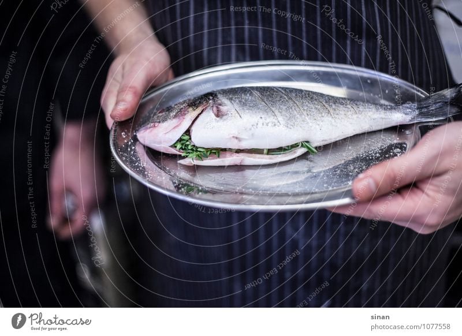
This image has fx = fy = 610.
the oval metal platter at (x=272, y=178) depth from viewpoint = 56 cm.
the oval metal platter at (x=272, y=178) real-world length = 28 cm.
